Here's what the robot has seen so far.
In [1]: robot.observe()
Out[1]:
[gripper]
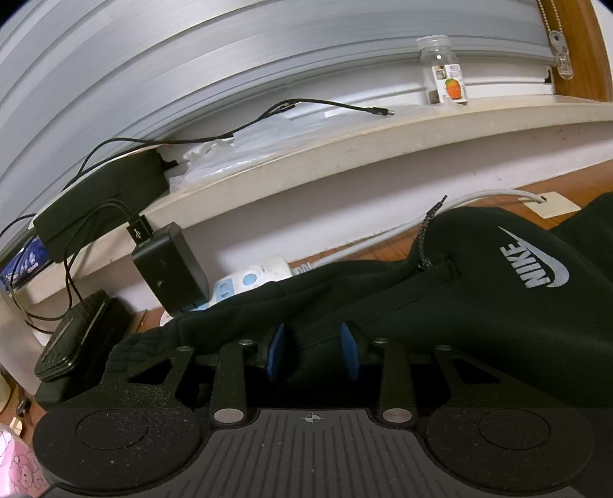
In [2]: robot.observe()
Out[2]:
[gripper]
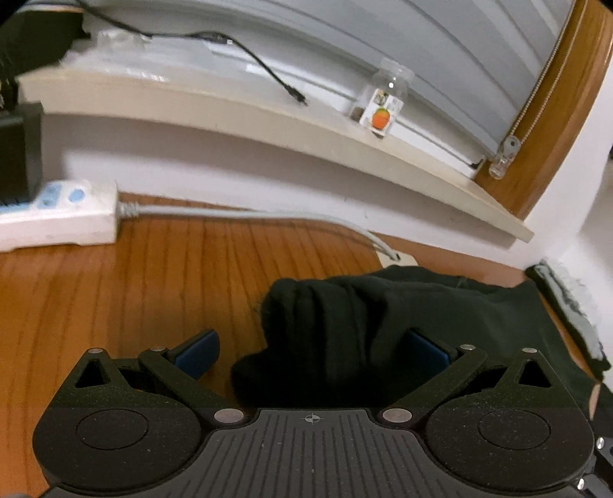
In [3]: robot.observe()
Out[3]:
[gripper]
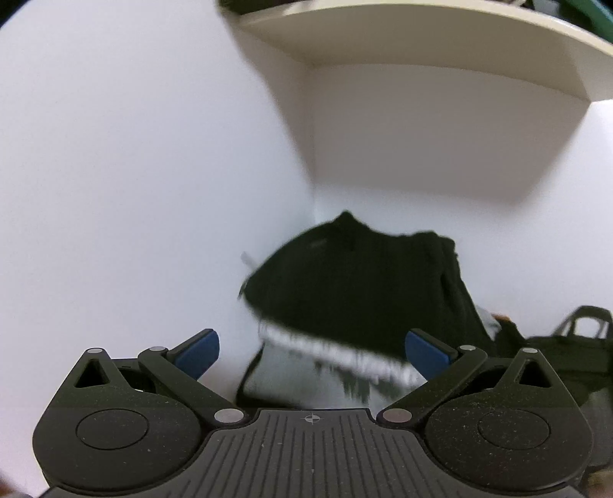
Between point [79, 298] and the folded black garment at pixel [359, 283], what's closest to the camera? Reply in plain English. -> Point [79, 298], by the look of it.
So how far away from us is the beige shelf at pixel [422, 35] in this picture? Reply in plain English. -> Approximately 10.6 in.
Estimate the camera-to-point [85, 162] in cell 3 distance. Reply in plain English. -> Looks like 5.9 in.
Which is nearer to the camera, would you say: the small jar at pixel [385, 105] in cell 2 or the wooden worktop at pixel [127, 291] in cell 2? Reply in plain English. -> The wooden worktop, by the look of it.
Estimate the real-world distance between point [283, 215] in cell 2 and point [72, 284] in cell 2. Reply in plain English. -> About 8.2 in.
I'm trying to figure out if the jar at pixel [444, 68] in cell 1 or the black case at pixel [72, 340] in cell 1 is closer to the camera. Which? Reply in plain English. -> The nearer one is the black case.
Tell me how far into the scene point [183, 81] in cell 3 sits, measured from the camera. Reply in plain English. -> It's roughly 8.4 in from the lens.
